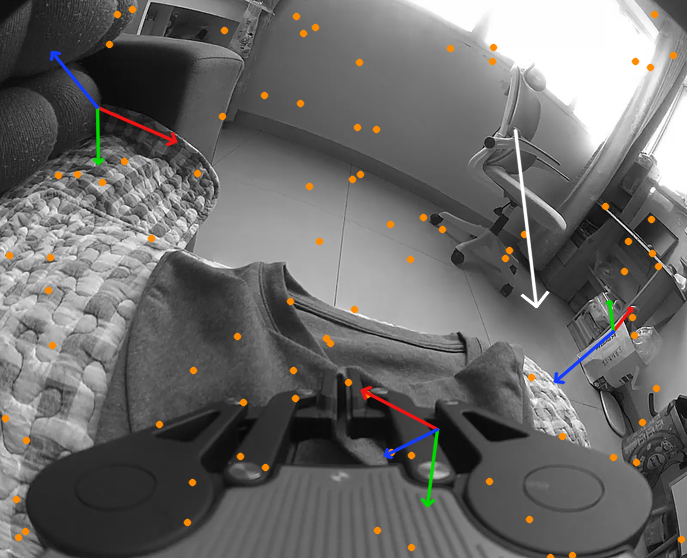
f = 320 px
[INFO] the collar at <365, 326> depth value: 24.4 cm
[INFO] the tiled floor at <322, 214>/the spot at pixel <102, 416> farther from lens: the tiled floor at <322, 214>
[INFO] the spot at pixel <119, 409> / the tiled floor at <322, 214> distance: 119.4 cm
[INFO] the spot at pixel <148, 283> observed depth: 17.1 cm
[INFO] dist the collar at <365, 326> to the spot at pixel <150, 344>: 15.4 cm
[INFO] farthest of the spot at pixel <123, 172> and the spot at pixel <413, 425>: the spot at pixel <123, 172>
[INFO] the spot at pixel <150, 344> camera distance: 14.5 cm
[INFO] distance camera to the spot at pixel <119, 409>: 11.4 cm
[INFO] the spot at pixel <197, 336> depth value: 16.1 cm
